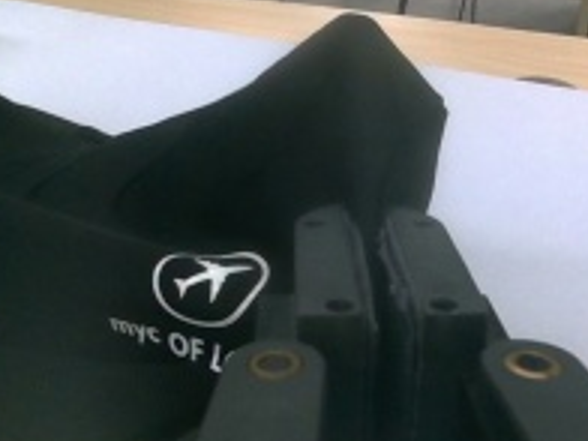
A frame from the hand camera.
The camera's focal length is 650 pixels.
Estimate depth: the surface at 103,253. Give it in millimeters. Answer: 156
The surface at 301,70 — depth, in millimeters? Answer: 139
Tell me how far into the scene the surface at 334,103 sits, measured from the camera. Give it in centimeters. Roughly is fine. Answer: 14
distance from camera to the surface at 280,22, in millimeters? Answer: 501
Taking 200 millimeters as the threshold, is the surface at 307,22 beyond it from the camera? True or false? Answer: true
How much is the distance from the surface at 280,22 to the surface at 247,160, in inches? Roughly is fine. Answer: 15
